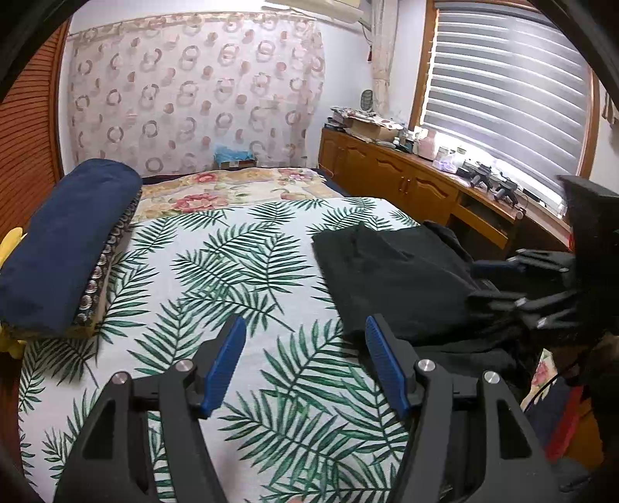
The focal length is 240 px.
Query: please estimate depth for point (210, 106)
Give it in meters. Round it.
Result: About 1.55 m.
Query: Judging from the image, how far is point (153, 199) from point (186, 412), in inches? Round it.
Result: About 49 in.
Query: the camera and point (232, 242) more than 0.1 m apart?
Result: Yes.
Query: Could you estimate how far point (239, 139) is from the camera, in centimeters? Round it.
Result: About 183 cm.
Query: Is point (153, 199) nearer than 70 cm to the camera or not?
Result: No.
